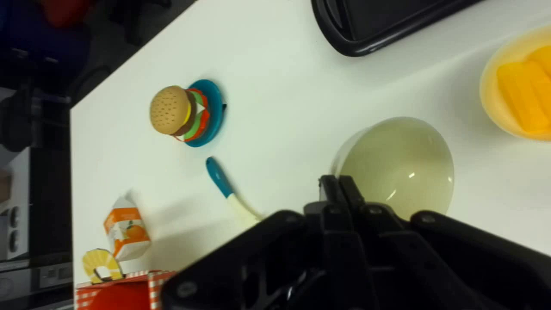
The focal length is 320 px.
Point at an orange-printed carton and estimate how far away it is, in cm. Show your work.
Location: (123, 224)
Endpoints: (114, 203), (136, 257)
Apparent size = √((136 − 114)² + (257 − 203)²) = 58 px
Real size ≈ 9.3 cm
Distance = focal length × real size ÷ apparent size = 320 × 9.3 ÷ 58 = 51.3 cm
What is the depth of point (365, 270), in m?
0.087
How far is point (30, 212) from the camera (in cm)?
176.3
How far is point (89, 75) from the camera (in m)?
2.412
